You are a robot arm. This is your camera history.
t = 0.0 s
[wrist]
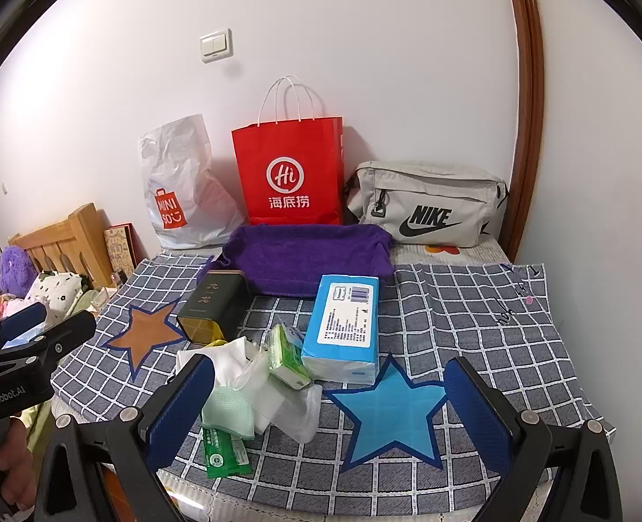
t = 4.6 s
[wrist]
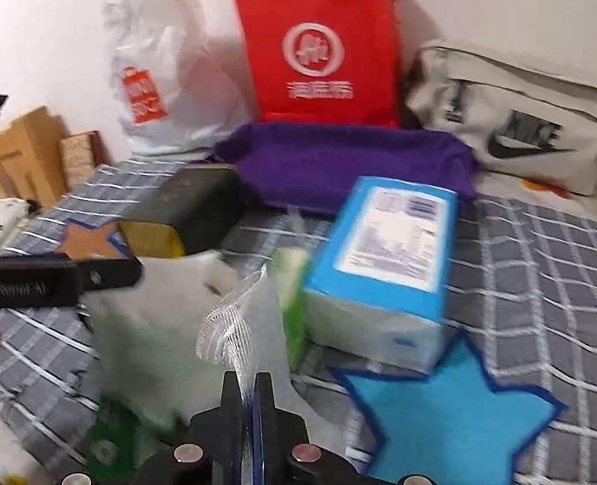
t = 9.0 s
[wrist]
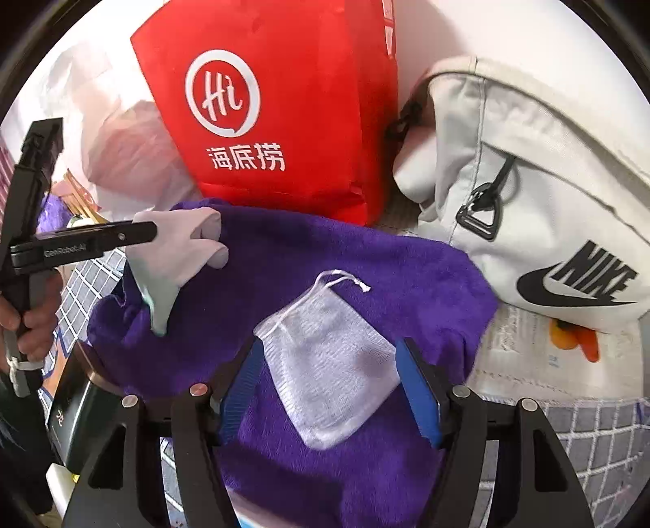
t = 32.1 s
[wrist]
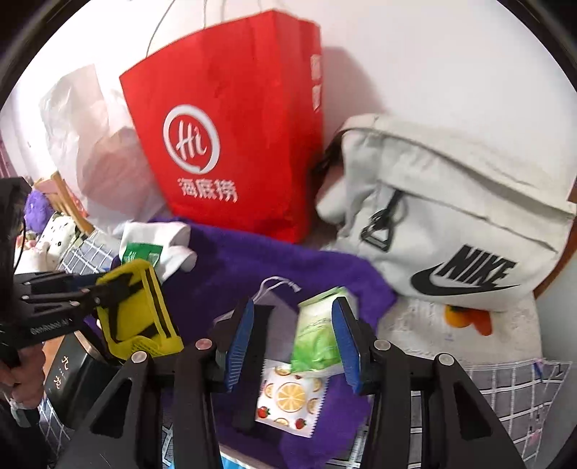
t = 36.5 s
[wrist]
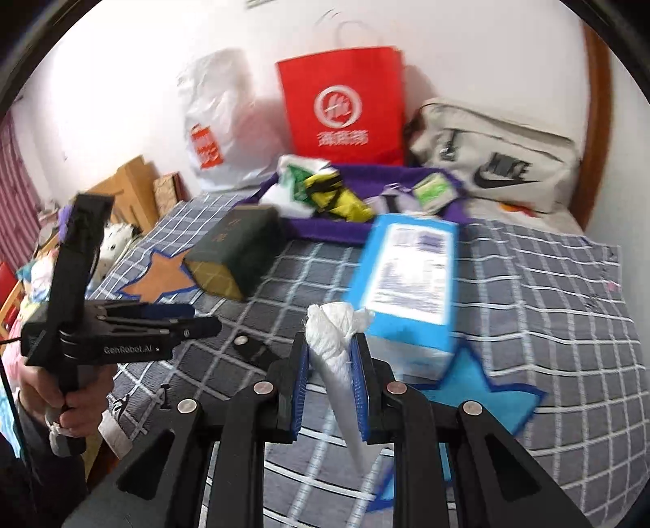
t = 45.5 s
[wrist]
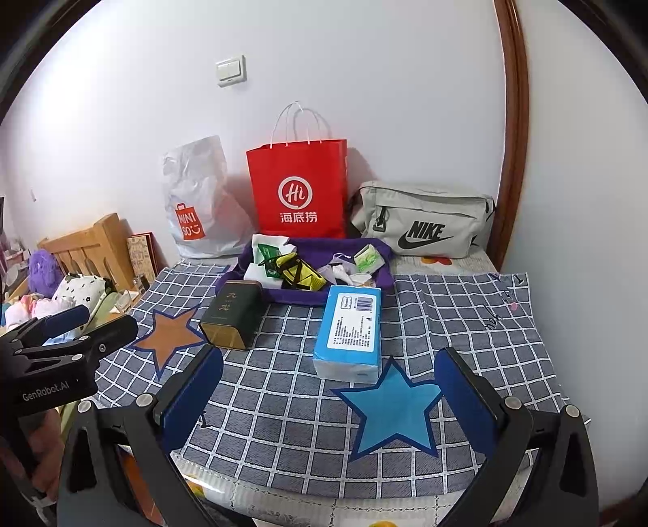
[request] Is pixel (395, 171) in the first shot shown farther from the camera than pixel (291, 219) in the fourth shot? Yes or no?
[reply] Yes
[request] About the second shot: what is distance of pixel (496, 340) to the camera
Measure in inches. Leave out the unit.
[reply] 9.1
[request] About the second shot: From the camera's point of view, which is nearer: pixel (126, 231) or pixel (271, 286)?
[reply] pixel (271, 286)
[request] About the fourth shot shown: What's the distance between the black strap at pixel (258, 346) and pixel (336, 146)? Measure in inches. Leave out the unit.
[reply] 9.3
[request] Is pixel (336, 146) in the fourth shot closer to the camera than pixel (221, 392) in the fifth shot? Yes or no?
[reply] No
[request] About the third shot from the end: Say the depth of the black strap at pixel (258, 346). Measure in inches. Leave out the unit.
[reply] 8.0
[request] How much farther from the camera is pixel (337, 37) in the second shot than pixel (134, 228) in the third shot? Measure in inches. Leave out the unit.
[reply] 11.9
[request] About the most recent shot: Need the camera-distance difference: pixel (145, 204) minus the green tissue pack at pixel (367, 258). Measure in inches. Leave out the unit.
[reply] 8.8
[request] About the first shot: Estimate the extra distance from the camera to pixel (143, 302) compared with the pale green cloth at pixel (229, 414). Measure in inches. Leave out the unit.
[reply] 9.4
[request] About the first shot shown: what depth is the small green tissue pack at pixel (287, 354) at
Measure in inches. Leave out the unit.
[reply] 12.2
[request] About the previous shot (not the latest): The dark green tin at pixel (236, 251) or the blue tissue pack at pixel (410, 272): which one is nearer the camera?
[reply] blue tissue pack
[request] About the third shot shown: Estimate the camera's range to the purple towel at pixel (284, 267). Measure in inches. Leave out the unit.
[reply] 8.9
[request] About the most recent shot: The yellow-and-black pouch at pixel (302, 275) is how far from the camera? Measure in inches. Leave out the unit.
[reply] 20.4
